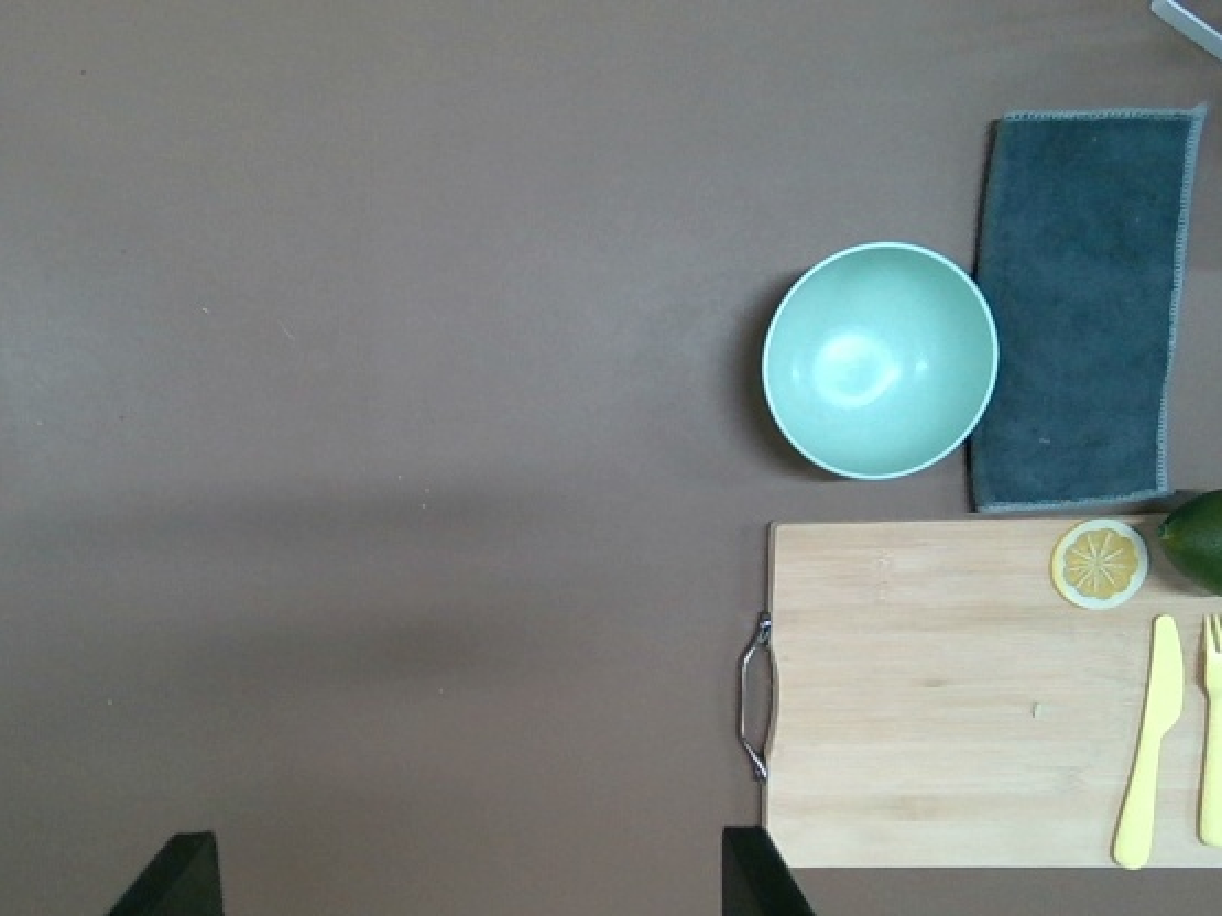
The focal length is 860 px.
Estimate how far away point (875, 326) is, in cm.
52.0
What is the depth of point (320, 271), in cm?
53.9
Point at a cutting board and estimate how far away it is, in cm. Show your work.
Location: (956, 721)
Endpoints: (998, 518), (998, 864)
Size in pixels = 864 - 518 = 346 px
Physical size ≈ 23.7 cm
Distance = focal length × physical size / size in pixels = 860 × 23.7 / 346 = 58.9 cm
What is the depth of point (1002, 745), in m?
0.56
